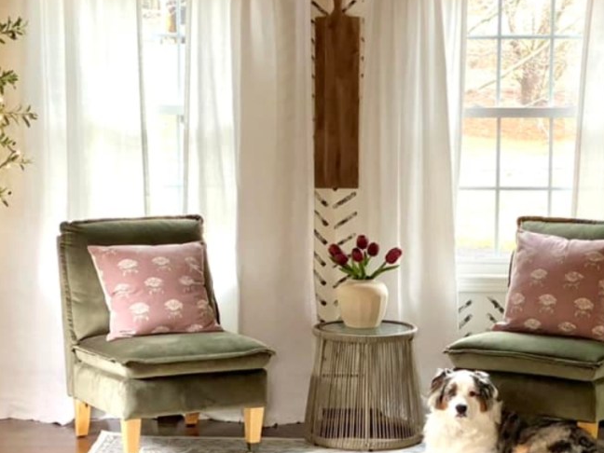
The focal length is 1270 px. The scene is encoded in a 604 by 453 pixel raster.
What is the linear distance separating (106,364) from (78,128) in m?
1.22

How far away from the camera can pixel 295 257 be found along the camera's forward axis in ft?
18.9

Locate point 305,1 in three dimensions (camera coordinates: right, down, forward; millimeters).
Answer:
(15, -1000, 5683)

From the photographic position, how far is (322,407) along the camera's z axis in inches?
208

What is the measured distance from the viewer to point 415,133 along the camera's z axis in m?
5.70

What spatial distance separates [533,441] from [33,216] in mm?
2508

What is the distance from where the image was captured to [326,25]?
18.8 feet

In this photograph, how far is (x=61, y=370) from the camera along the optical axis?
5824 mm

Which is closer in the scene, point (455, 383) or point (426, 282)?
point (455, 383)

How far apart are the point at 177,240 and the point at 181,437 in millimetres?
850

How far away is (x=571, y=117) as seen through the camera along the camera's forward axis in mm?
5944

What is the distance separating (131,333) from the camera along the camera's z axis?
17.0ft

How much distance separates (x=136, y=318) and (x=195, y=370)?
413 millimetres

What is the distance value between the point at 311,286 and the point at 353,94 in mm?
889

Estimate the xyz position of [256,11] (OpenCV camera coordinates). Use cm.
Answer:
(-20, -95, 567)

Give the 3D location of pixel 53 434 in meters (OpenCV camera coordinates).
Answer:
(-1.08, 0.91, 5.56)

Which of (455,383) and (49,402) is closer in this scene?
(455,383)

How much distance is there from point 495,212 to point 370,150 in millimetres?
726

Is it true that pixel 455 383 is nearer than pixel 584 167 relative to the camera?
Yes

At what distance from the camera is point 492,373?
5059 mm

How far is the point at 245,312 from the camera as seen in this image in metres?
5.79
